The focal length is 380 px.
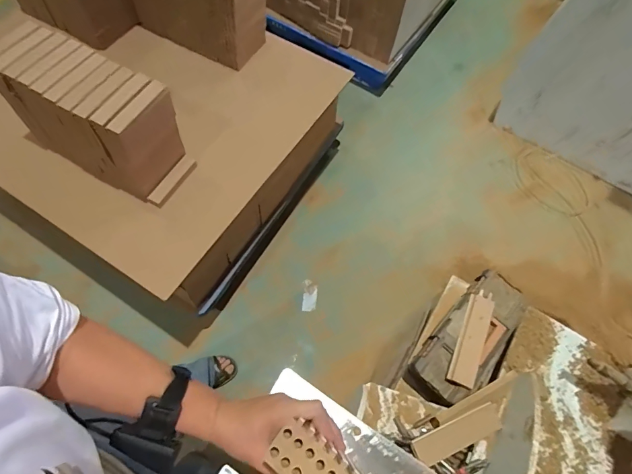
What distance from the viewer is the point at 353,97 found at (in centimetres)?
174.3

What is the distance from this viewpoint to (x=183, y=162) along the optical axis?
1.058 m

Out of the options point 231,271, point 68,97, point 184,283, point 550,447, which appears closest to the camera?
point 550,447

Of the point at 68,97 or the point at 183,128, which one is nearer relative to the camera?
the point at 68,97

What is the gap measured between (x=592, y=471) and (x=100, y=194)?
4.468ft

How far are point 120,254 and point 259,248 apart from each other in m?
0.463

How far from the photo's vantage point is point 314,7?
61.31 inches

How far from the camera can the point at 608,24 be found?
1.268m

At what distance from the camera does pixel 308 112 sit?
117.1 cm

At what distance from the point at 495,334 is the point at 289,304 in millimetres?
772

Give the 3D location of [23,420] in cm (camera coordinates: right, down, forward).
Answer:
(-18.8, 11.8, 23.9)

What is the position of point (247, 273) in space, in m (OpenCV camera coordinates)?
(-0.250, 0.133, 1.371)

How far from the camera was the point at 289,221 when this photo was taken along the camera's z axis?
1.472 metres

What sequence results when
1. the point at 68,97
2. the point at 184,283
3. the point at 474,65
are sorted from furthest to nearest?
the point at 474,65
the point at 184,283
the point at 68,97

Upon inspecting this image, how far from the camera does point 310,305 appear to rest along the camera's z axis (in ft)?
4.489

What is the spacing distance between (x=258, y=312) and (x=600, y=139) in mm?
1476

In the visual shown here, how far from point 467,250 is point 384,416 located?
94.3 cm

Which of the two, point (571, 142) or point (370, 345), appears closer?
point (370, 345)

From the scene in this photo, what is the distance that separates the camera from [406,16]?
1.524 m

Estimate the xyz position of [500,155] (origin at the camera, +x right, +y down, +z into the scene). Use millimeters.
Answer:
(795, -354, 1672)

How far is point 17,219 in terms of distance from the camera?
4.489ft

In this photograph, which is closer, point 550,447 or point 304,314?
point 550,447

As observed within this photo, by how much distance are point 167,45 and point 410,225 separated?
1072mm
